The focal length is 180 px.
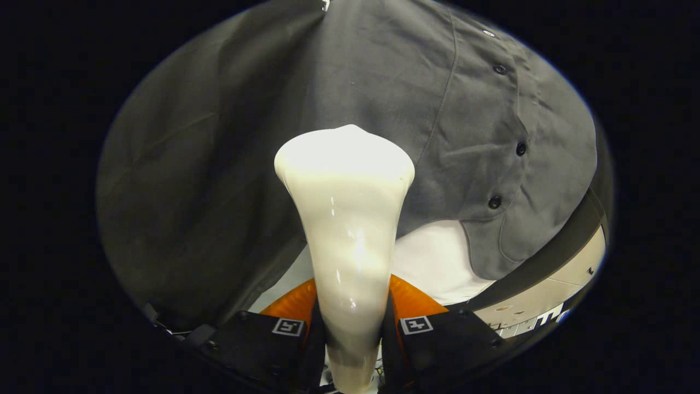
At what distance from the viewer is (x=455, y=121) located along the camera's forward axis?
0.454 feet

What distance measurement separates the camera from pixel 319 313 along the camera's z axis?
0.083 meters

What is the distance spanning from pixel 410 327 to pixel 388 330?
0.039 ft

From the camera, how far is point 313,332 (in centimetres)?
6.3

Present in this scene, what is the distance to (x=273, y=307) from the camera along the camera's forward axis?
81mm

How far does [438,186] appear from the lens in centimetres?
17.8

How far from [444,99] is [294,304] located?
0.227 m

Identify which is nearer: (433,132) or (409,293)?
(409,293)

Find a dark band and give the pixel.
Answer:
(552, 257)

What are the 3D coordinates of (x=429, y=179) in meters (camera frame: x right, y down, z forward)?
(0.078, -0.030, 0.176)

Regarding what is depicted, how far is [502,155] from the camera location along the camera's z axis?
136 mm

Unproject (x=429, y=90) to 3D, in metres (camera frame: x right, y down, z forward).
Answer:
(0.071, -0.125, 0.127)

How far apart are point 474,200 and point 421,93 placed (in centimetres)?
14.6

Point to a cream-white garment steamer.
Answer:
(344, 219)

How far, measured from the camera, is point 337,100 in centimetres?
16.3

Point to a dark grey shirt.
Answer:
[306, 98]

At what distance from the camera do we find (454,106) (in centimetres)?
13.0

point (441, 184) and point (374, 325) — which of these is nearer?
point (374, 325)

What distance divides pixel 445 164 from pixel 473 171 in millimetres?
34

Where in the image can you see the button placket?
(506, 137)

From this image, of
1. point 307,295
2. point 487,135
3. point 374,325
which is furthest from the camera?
point 487,135
